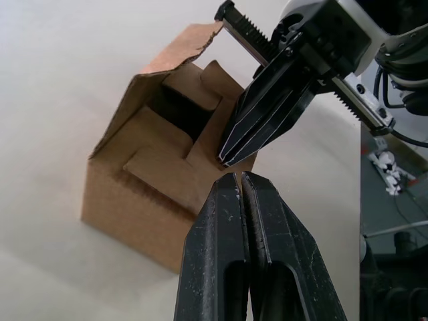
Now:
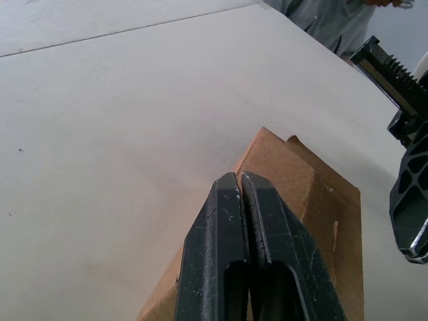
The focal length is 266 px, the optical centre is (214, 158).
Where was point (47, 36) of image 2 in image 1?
out of view
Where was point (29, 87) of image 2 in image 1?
out of view
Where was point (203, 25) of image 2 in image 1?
out of view
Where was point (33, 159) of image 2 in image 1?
out of view
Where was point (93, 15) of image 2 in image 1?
out of view
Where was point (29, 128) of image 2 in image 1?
out of view
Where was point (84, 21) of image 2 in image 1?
out of view
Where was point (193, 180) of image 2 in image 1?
hidden
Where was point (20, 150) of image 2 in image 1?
out of view
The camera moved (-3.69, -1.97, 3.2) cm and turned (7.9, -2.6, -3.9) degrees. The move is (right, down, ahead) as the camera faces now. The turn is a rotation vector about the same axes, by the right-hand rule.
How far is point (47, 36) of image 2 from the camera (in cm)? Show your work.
Match in image 1: out of view, so can't triangulate
Depth ≈ 20.2 cm
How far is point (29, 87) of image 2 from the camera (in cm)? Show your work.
Match in image 1: out of view, so can't triangulate
Depth ≈ 16.7 cm
